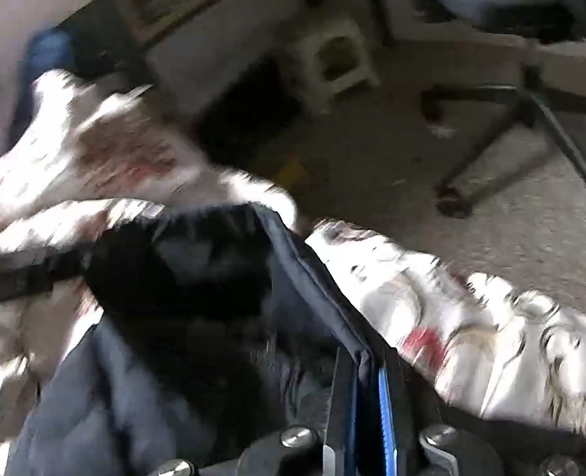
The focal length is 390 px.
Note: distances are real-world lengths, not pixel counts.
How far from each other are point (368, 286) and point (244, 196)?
0.309 metres

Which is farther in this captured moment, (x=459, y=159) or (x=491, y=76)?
(x=491, y=76)

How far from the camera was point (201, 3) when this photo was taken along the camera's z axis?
2.388 feet

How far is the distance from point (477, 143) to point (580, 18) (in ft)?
1.511

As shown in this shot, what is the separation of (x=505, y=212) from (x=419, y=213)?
21.8 centimetres

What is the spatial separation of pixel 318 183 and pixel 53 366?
88.5cm

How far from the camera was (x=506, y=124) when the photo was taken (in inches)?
31.89

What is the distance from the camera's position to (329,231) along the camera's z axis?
1.259ft

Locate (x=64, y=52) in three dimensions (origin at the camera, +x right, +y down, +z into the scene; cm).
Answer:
(-44.1, -34.2, 58.2)

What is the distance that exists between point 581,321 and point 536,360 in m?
0.059

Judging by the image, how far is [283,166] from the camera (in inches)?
48.65

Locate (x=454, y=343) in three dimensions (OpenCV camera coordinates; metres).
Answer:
(0.108, 0.072, 0.242)

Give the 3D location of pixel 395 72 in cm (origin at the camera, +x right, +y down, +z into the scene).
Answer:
(36.4, -63.2, 135.3)

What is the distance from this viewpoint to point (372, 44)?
4.852 feet

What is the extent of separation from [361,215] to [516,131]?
54.5 cm

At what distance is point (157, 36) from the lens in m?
0.669

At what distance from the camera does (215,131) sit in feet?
4.525

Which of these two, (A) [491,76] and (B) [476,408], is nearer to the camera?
(B) [476,408]

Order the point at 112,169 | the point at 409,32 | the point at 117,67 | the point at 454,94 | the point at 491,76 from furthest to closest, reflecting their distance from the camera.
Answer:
the point at 409,32
the point at 491,76
the point at 454,94
the point at 117,67
the point at 112,169

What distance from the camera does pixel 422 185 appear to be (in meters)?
0.987

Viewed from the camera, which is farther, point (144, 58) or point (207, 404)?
point (144, 58)

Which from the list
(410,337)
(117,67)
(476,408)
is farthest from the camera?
(117,67)

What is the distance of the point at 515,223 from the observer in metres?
0.830
